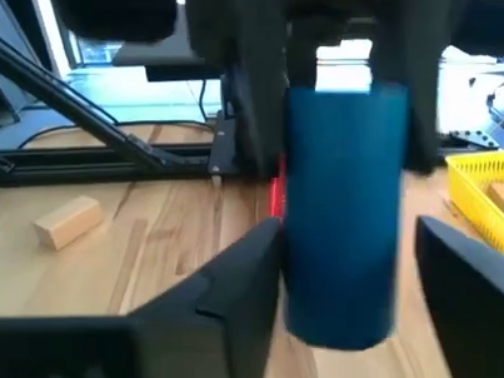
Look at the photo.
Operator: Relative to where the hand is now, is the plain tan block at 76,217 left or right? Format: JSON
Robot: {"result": "left"}
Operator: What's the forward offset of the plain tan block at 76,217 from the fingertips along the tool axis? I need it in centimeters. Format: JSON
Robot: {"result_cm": 30.5}
